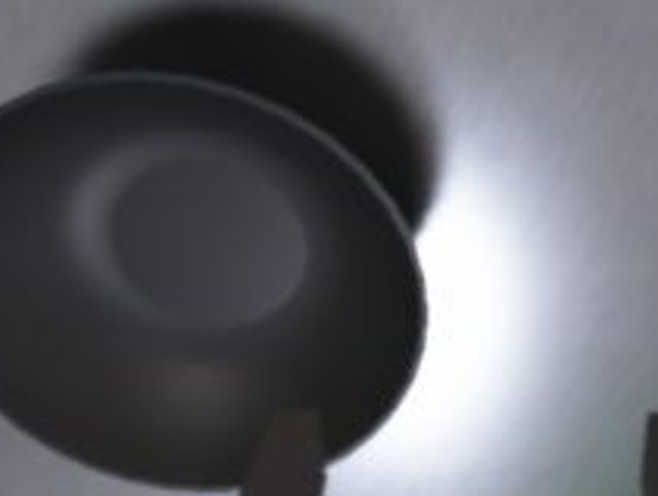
Prompt: Checking: how far is the bowl at <169, 276> from my camera right now (millimeters)? No need to be exact. Digits only.
Response: 356

Prompt: Checking: how far is the surface at <138, 313> from my camera right now (millimeters)? No need to be exact. Digits only.
Response: 368

Prompt: Checking: how far is the surface at <647, 272> from my camera right now (millimeters)? No need to be exact. Digits only.
Response: 327

Prompt: Checking: how far is the surface at <447, 444> from my camera right now (millimeters)? No need to be exact. Digits only.
Response: 392

Prompt: Checking: how far is the surface at <316, 332> from my camera right now (millimeters)? No need to be exact. Digits only.
Response: 355

